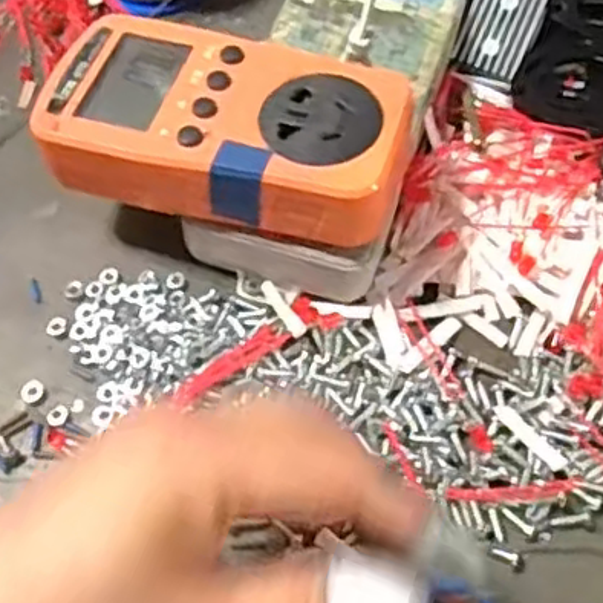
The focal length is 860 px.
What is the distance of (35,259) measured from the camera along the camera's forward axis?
34.2cm

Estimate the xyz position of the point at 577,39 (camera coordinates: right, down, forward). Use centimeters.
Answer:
(12.4, -11.8, 37.7)

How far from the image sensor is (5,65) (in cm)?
39.3

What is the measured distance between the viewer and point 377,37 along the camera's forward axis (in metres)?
0.359

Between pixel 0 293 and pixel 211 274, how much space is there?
3.23 inches

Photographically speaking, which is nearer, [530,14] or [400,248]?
[400,248]

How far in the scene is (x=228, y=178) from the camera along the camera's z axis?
0.284 m

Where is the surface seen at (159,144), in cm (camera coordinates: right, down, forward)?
(-4.8, -5.3, 29.0)

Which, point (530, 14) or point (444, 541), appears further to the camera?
point (530, 14)

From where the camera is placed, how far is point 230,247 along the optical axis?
320 millimetres

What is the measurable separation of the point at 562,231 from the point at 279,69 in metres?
0.127

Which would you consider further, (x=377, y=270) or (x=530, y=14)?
(x=530, y=14)

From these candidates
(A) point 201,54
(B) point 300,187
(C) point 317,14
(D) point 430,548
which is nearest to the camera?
(D) point 430,548

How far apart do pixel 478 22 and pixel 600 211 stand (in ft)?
0.361

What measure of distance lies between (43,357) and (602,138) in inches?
9.33

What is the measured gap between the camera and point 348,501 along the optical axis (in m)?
0.189

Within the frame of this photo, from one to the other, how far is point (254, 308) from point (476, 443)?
0.094 m

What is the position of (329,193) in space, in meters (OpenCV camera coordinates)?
(0.009, -0.035, 0.277)

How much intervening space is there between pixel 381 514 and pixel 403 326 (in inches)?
5.28

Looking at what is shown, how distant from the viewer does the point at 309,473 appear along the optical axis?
18.8cm

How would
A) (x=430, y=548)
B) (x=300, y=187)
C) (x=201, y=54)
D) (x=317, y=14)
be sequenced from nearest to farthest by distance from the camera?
(x=430, y=548) < (x=300, y=187) < (x=201, y=54) < (x=317, y=14)

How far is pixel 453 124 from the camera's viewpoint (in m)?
0.366

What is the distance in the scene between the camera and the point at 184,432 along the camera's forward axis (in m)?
0.186
